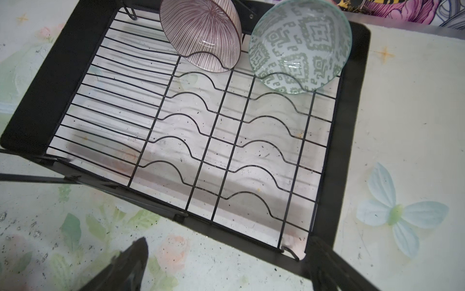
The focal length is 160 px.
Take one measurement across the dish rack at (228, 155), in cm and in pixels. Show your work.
Actual span ≈ 41.3 cm
Edge pixels: (57, 39), (348, 159)
Span in pixels = √((348 - 57)² + (159 - 39)²) = 315 px
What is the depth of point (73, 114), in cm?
28.0
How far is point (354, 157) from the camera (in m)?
0.241
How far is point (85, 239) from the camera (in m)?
0.245
